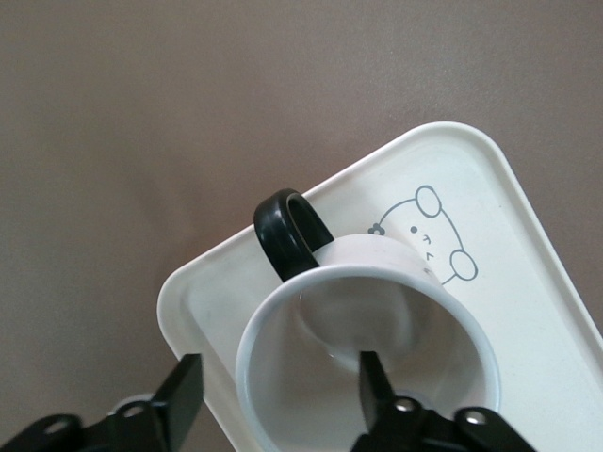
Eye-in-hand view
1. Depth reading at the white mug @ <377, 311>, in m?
Approximately 0.211 m.
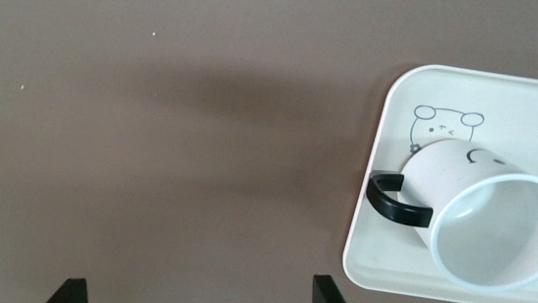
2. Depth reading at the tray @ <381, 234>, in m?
Approximately 0.358 m.
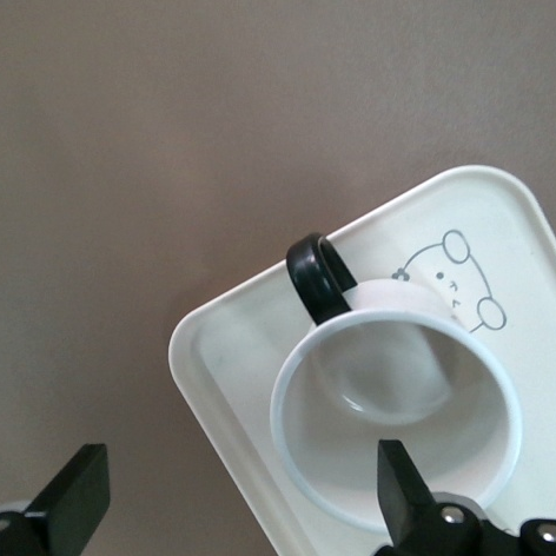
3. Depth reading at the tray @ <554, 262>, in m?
Approximately 0.230 m.
